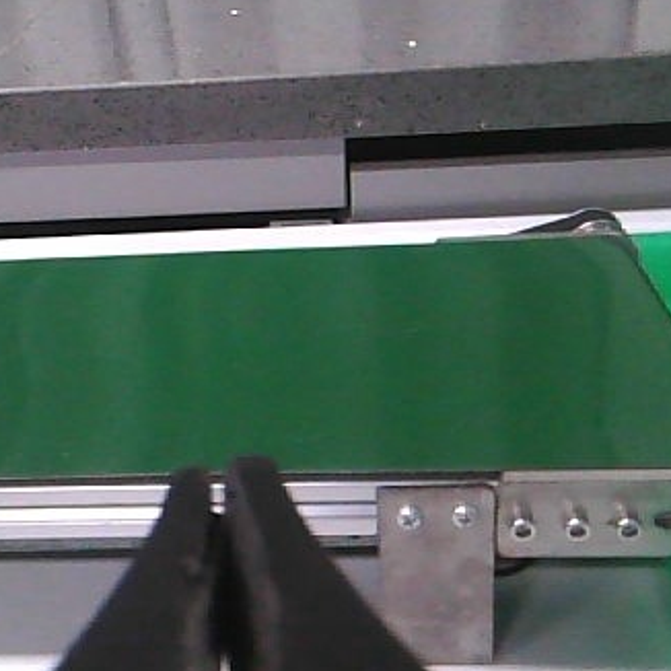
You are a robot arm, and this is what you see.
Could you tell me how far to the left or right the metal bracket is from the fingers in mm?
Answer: 56 millimeters to the right, approximately.
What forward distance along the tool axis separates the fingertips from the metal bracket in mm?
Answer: 129 millimeters from the fingertips.
